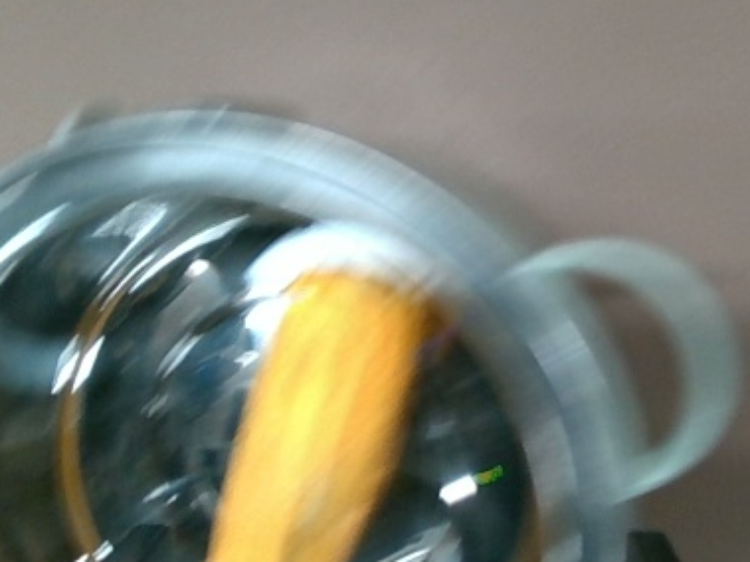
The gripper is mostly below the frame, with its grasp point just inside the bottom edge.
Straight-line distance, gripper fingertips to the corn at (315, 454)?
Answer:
7.0cm
